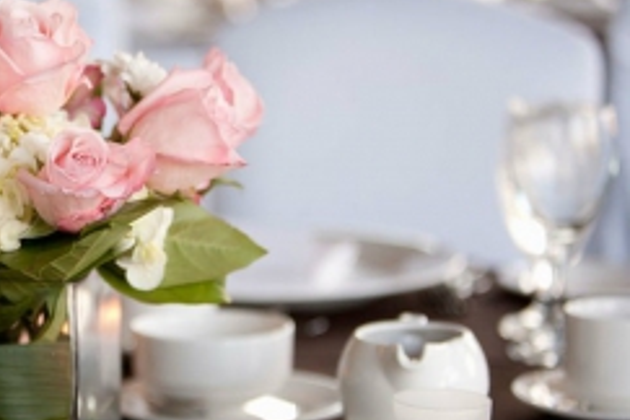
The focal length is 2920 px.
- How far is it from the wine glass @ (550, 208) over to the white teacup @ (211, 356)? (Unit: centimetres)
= 32.8
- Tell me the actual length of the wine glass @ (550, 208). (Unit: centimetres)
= 17.2
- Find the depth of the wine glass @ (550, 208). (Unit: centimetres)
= 190.5
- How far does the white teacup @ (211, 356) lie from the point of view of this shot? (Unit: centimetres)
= 169.2
